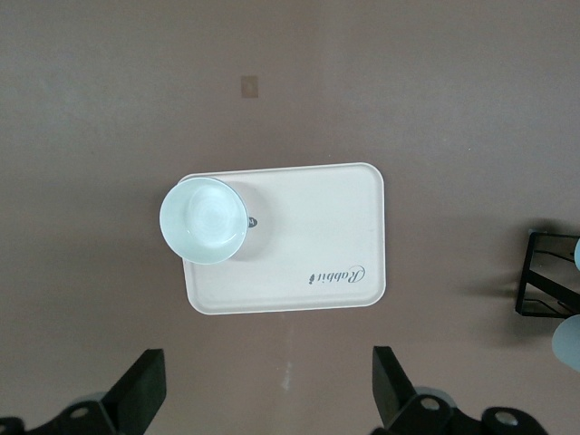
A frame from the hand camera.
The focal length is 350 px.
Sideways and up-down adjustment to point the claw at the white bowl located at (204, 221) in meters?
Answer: Left 0.121 metres and up 0.031 metres
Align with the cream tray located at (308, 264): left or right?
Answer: Right
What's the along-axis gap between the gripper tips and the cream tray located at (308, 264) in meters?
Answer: 0.376 metres
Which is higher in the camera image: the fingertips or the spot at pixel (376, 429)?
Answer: The fingertips
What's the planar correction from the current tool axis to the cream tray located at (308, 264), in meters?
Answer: Right 0.034 metres and down 0.037 metres
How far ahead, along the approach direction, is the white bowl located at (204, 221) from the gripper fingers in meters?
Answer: 0.360 metres
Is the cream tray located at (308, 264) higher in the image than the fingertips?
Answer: Yes
